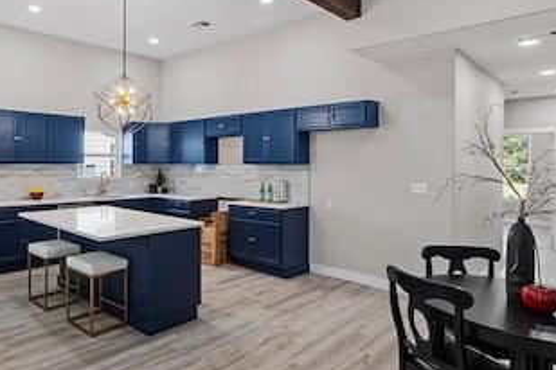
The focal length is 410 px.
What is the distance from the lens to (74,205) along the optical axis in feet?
18.6

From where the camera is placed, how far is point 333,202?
570cm

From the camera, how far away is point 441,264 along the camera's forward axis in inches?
205

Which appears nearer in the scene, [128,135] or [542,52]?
[542,52]

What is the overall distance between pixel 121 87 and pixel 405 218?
11.6 feet

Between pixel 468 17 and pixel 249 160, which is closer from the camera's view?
pixel 468 17

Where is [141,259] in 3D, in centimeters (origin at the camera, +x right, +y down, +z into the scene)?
(-124, 65, 353)

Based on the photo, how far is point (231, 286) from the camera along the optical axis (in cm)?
505

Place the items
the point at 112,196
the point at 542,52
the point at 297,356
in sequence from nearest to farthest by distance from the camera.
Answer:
the point at 297,356, the point at 542,52, the point at 112,196

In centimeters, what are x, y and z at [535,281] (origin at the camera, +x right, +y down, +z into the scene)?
(145, 55, 293)

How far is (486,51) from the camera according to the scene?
508cm

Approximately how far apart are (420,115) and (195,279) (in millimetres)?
3107

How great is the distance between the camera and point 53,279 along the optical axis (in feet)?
15.5

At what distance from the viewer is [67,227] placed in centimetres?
342

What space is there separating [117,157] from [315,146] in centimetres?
347

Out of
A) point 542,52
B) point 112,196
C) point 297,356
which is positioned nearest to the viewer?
point 297,356

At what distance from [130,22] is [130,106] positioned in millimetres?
1969

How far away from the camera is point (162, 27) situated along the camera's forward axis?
5613 mm

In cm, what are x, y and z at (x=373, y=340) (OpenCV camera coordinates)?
(71, 128, 382)

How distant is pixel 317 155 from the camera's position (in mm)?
5833

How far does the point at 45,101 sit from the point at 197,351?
15.0ft

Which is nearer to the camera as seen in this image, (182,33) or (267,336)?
(267,336)

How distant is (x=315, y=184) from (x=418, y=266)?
1542 mm
